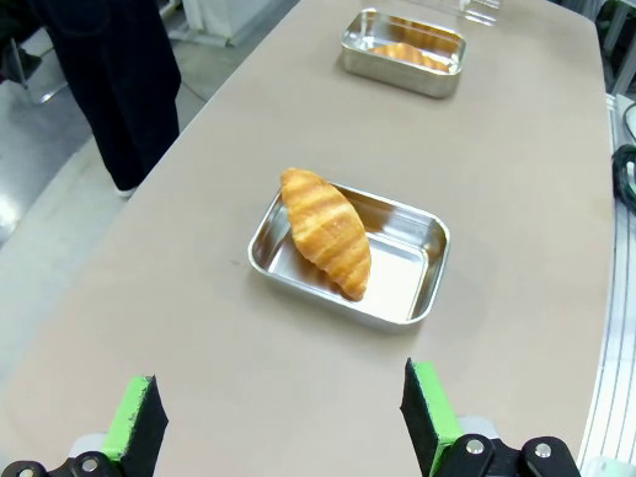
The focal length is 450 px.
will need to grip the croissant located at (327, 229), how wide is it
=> Just about 6.7cm.
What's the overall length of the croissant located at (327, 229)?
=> Roughly 12.5cm at its longest.
